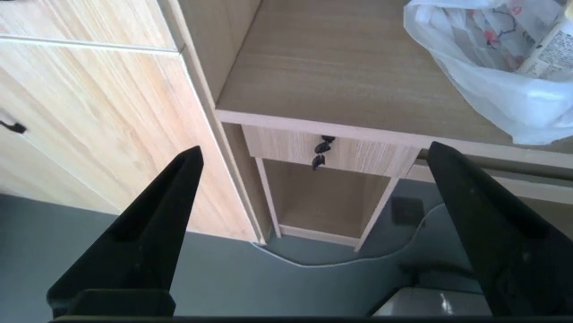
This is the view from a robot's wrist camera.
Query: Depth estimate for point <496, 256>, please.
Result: 3.3 inches
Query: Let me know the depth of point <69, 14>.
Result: 12.3 inches
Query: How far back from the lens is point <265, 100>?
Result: 16.9 inches
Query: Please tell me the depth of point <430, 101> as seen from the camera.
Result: 16.3 inches
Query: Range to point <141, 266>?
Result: 3.0 inches
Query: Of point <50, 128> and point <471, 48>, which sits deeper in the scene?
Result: point <50, 128>
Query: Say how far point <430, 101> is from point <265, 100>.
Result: 9.3 inches
